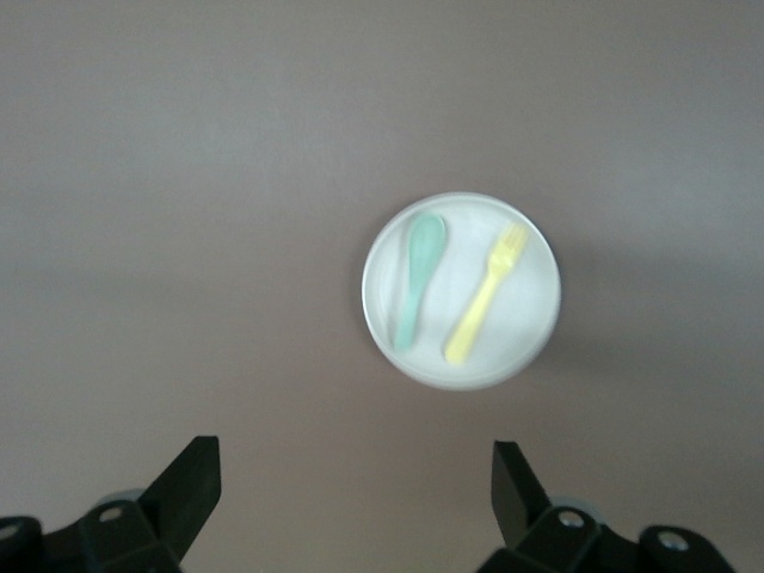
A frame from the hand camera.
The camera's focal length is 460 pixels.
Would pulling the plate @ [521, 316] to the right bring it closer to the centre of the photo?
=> no
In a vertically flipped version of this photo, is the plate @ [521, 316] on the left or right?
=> right
